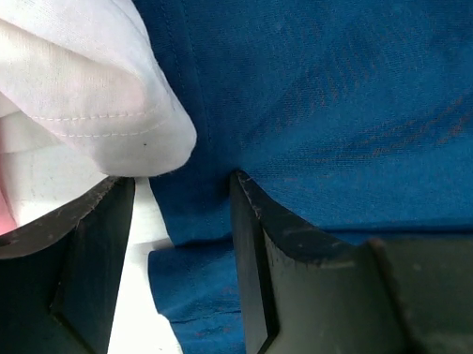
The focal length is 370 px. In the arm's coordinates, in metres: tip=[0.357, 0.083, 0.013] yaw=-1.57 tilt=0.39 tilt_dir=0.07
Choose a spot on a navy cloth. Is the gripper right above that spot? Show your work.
Navy cloth: pixel (326, 39)
Spot straight below the gripper: (179, 175)
Offset right in the image ≈ 0.049 m
Offset up in the image ≈ 0.056 m
Image right, in the arm's axes = (cos(yaw), sin(yaw)) = (cos(-1.57), sin(-1.57)) = (0.001, -1.000)
Image up, in the arm's axes = (-sin(yaw), cos(yaw)) = (1.000, 0.001)
Move = offset right × image right + offset up × image up = 0.049 × (0.001, -1.000) + 0.056 × (1.000, 0.001) = (0.056, -0.049) m
New position = tip + move = (0.357, 0.083) + (0.056, -0.049) = (0.413, 0.034) m
Length of the move = √(0.056² + (-0.049)²) = 0.074 m
Lined up (within 0.02 m)? 0.074 ≥ 0.02, so no
